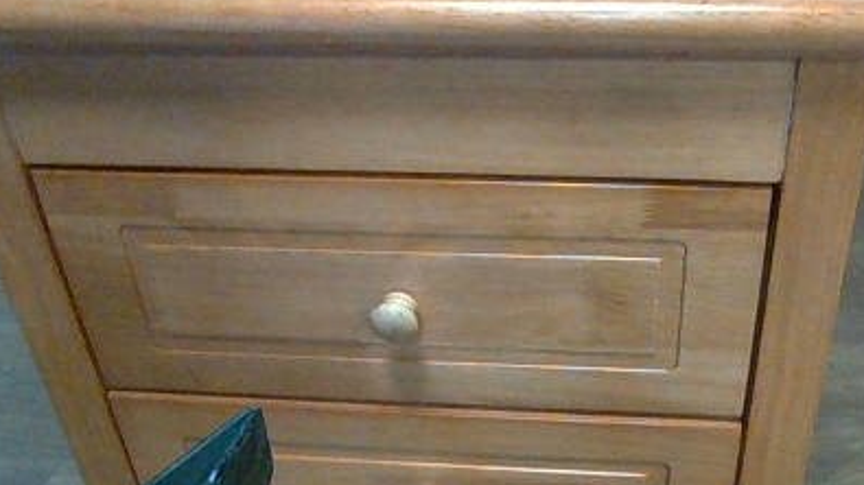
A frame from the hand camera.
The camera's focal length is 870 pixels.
What is the fingertip distance to the drawer at x=556, y=296?
Answer:
0.343 metres
